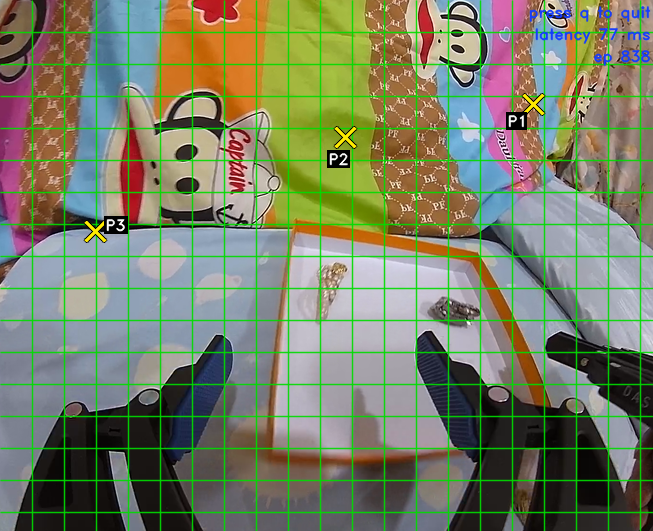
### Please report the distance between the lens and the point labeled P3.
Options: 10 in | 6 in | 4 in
10 in

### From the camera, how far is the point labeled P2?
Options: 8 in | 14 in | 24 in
14 in

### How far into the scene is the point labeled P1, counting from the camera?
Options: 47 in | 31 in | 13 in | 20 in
20 in

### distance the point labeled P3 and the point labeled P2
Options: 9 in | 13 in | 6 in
13 in

